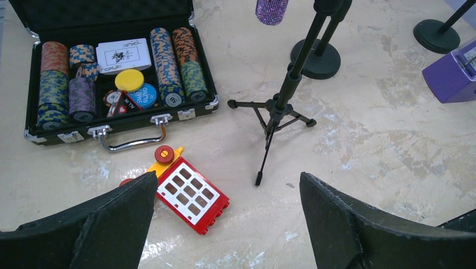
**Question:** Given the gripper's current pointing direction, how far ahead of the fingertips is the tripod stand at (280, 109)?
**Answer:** Still 18.1 centimeters.

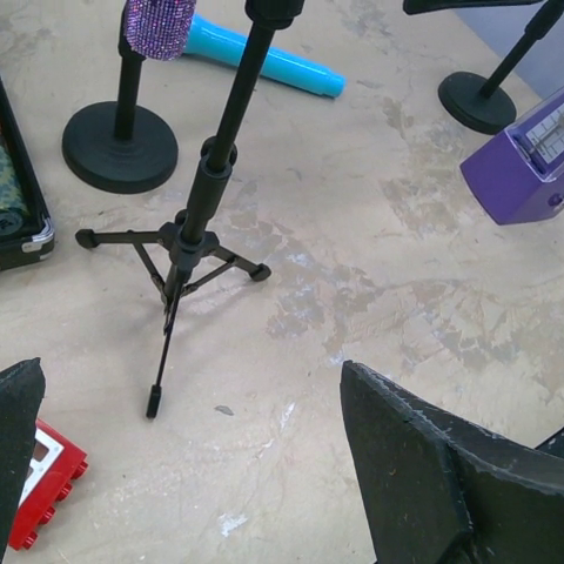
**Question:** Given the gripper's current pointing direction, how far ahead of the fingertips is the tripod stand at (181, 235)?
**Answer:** Still 16.4 centimeters.

